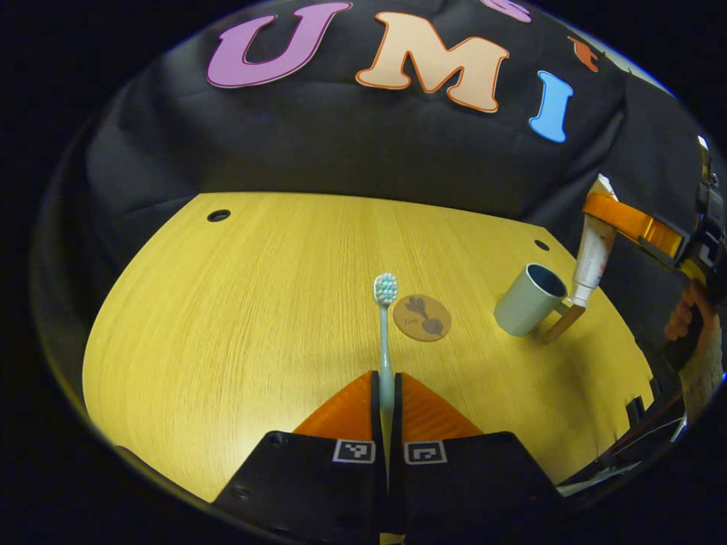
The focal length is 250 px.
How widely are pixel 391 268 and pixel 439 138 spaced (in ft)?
1.252

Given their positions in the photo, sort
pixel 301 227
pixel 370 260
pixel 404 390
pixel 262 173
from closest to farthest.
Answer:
pixel 404 390, pixel 370 260, pixel 301 227, pixel 262 173

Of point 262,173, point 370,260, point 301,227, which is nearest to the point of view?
point 370,260

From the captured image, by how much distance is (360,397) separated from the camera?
0.112 meters

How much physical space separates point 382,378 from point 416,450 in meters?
0.072

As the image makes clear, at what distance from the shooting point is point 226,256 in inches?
13.69

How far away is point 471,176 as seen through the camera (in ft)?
1.801

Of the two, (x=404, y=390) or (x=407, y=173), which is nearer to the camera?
(x=404, y=390)

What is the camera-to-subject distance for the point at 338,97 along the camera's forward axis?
1.231 feet

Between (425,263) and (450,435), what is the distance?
1.147 feet

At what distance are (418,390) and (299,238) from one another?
35.9cm

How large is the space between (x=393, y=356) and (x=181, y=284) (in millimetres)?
316

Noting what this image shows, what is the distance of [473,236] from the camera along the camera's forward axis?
1.693 feet

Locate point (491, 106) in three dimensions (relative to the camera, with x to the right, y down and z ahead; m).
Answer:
(0.287, -0.461, 0.387)

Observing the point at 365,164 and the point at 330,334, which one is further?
the point at 365,164

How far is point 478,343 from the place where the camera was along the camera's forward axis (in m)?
0.280

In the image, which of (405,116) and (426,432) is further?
(405,116)

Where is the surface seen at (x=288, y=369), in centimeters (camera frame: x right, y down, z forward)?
(-8.1, 11.3, 22.5)

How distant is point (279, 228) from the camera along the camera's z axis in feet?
1.417

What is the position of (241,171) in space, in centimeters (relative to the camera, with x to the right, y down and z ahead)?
(-29.9, -27.2, 48.1)

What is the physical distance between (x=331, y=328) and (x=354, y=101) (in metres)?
0.492

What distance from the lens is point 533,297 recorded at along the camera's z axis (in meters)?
0.250

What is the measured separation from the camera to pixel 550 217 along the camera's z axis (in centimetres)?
66.1
